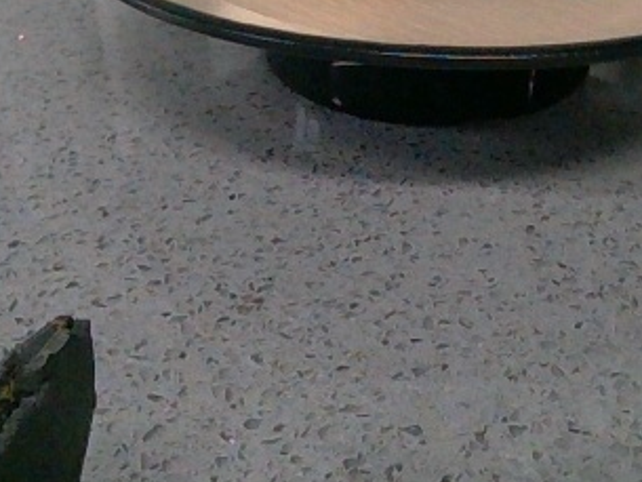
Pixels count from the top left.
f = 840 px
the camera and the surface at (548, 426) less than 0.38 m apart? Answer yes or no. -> yes
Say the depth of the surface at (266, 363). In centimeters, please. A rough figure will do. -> Looks like 17 cm.
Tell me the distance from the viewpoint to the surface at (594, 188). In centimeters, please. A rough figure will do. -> The surface at (594, 188) sits about 22 cm away.
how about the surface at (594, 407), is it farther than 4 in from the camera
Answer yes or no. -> yes
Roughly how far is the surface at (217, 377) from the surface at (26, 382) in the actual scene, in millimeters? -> Estimated: 82 mm.
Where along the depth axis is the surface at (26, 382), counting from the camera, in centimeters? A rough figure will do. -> Depth: 9 cm.
